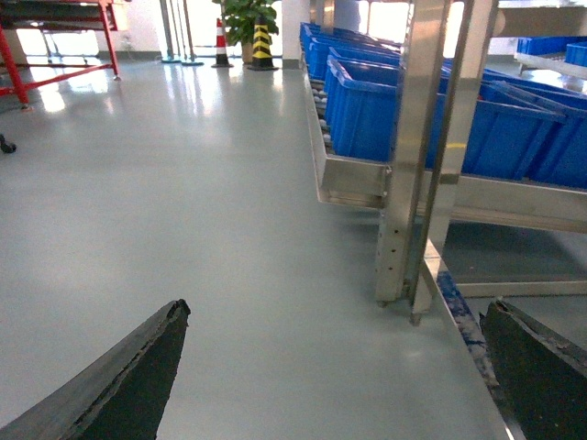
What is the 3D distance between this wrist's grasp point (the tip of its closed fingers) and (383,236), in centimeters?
72.3

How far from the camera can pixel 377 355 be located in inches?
31.02

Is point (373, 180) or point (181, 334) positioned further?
point (373, 180)

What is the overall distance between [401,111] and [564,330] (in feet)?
2.150

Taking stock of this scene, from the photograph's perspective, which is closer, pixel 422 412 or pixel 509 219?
pixel 422 412

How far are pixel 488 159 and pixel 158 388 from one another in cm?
89.4

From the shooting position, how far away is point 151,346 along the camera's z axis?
0.274 feet

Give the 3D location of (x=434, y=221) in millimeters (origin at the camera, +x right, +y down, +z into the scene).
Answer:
(262, -14, 718)

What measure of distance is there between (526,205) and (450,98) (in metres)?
0.376

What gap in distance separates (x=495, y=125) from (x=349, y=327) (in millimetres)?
549

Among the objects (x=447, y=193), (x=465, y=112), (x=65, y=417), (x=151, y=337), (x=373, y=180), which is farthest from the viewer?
(x=373, y=180)

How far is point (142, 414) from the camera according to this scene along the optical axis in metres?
0.081

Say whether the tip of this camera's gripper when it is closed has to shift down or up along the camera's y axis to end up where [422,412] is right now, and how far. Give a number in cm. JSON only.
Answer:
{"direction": "down", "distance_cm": 31.7}

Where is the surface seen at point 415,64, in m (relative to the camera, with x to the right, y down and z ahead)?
(0.197, -0.278, 0.622)

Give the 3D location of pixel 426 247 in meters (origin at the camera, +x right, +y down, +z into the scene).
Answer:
(0.260, 0.040, 0.752)

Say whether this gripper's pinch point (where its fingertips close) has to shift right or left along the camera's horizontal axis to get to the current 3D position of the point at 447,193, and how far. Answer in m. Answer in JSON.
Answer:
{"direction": "right", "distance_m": 0.266}

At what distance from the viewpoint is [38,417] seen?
65 millimetres

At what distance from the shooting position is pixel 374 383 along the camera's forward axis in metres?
0.727

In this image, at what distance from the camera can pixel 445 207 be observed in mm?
701

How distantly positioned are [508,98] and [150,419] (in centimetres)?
111.4

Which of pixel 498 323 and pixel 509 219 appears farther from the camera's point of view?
pixel 509 219

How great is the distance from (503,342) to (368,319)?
2.682 feet

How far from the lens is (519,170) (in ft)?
2.762

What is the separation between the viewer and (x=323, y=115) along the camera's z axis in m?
1.098

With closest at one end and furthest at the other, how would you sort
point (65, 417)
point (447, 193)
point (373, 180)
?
point (65, 417)
point (447, 193)
point (373, 180)

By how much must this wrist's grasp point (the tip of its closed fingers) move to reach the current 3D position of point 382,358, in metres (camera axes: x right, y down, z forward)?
(0.165, 0.254, 0.677)

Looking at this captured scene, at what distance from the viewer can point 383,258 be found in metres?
0.828
